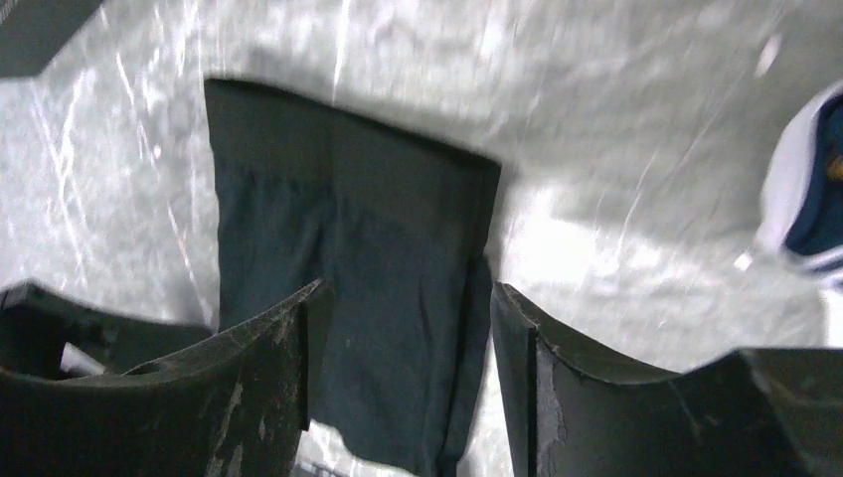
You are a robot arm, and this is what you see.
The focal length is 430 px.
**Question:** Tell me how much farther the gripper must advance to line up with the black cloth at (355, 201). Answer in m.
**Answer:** Looks like 0.068 m.

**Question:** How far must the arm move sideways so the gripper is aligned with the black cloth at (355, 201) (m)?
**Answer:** Just about 0.031 m to the left.

